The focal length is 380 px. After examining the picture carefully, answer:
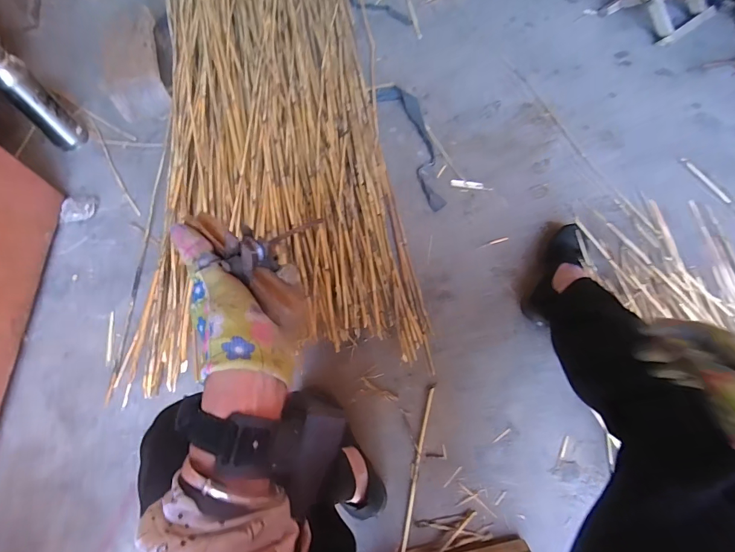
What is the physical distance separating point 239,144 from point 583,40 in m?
1.067

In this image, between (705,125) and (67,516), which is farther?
(705,125)

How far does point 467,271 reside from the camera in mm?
843

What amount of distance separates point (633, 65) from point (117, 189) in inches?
58.06

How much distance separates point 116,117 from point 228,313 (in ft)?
3.544

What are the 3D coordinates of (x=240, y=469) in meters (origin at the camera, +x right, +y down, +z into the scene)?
(-0.077, 0.118, 0.231)

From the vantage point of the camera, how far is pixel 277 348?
0.260 m

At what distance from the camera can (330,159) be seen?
916mm

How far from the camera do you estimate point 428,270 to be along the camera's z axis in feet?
2.772

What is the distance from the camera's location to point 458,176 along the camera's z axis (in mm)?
967

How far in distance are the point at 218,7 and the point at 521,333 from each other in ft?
3.823

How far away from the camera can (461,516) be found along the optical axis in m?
0.656

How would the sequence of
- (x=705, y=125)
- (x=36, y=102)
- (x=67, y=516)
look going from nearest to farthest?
1. (x=67, y=516)
2. (x=36, y=102)
3. (x=705, y=125)

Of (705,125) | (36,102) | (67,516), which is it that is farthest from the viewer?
(705,125)

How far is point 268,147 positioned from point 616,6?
1.181m

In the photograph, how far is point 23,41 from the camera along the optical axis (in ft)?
3.828

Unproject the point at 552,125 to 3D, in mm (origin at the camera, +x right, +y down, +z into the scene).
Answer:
(506, -412, 1036)

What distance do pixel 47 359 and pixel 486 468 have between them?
2.933 ft

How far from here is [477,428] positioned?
717 millimetres

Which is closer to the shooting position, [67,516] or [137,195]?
[67,516]

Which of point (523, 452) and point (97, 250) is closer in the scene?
point (523, 452)

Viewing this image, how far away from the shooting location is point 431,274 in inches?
33.10

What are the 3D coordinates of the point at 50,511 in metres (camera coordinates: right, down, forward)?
(-0.576, 0.428, 0.688)
